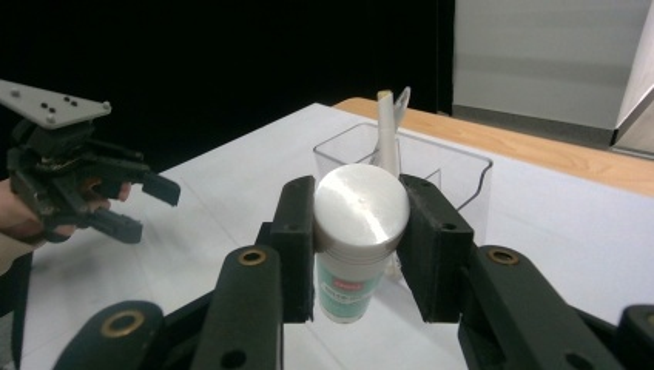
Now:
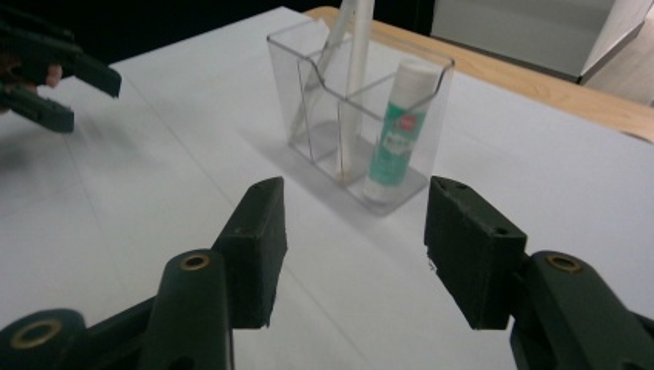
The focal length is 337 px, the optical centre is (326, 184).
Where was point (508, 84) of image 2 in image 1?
[542, 158]
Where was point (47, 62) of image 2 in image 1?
[120, 181]
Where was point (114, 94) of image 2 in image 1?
[174, 203]
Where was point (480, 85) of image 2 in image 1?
[515, 164]
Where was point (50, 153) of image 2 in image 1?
[118, 258]
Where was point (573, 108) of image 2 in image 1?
[617, 179]
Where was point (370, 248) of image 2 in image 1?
[431, 349]
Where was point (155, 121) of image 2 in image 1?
[209, 221]
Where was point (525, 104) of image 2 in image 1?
[565, 180]
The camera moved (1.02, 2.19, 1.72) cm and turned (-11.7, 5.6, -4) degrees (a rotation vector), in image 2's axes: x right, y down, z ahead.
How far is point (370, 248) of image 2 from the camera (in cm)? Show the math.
Match in image 1: (431, 349)
Lens distortion: small
Without the rotation = (431, 349) rotated by (11.7, -5.6, 4) degrees = (381, 273)
Disparity in y = 273 - 248 = 25 px
Pixels from centre = 273 - 184 = 89 px
Depth = (focal length · move down - pixels from centre · move ahead) / disparity = (337 · 2.19 - 89 · 1.72) / 25 = (738.03 - 153.08) / 25 = 584.95 / 25 = 23.4 cm
